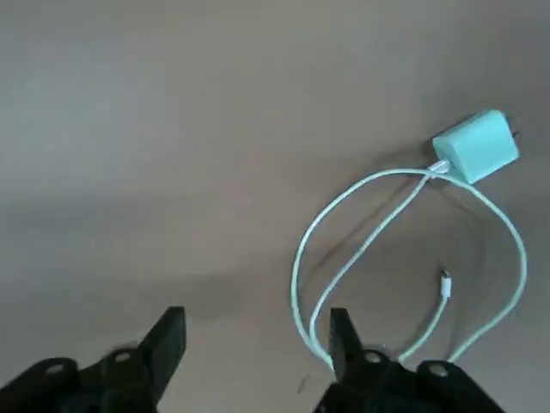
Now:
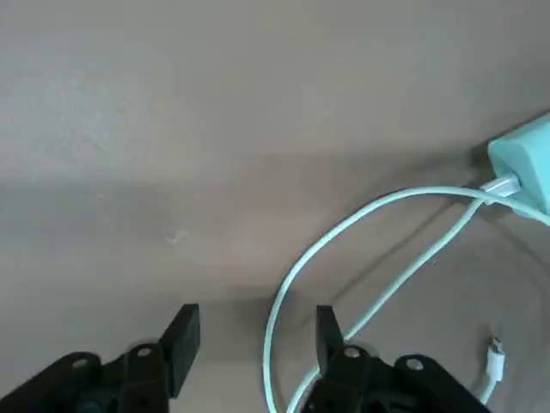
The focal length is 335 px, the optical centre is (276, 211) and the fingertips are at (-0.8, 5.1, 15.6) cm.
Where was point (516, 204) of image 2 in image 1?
[450, 177]
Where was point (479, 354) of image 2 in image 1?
[436, 280]
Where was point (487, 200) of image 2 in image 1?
[431, 175]
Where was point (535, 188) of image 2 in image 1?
[460, 167]
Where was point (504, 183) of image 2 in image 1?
[442, 164]
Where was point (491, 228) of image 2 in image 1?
[438, 194]
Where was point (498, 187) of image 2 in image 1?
[438, 167]
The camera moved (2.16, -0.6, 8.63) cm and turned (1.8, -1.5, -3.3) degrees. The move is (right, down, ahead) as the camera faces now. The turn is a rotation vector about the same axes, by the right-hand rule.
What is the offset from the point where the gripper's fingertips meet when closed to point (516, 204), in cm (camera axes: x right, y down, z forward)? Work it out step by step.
In image 1: (450, 177)
Lens distortion: small
With the camera's turn undone = (450, 177) rotated by (-1.8, 1.5, 3.3) degrees = (462, 198)
Parallax in x = 462 - 516 = -54 px
Pixels from centre = 462 - 276 = 186 px
Depth = (focal length × move right - pixels from centre × move ahead) / parallax = (335 × 2.16 - 186 × 8.63) / (-54) = (723.6 - 1605.18) / (-54) = -881.58 / (-54) = 16.3 cm
Right of the camera ≈ 11.8 cm
Down from the camera ≈ -0.3 cm
Offset = (right, down, depth) - fingertips = (11.8, -0.3, 16.3) - (-0.8, 5.1, 15.6) = (12.6, -5.4, 0.7) cm
Between the fingers? no
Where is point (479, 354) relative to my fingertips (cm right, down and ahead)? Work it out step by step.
In image 1: (436, 280)
Lens distortion: small
With the camera's turn undone = (436, 280) rotated by (-1.8, 1.5, 3.3) degrees = (444, 302)
Parallax in y = 302 - 354 = -52 px
Pixels from centre = 302 - 211 = 91 px
Depth = (focal length × move down - pixels from centre × move ahead) / parallax = (335 × (-0.6) - 91 × 8.63) / (-52) = (-201 - 785.33) / (-52) = -986.33 / (-52) = 19.0 cm
Right of the camera ≈ 11.7 cm
Down from the camera ≈ 8.2 cm
Offset = (right, down, depth) - fingertips = (11.7, 8.2, 19.0) - (-0.8, 5.1, 15.6) = (12.5, 3.1, 3.4) cm
Between the fingers? no
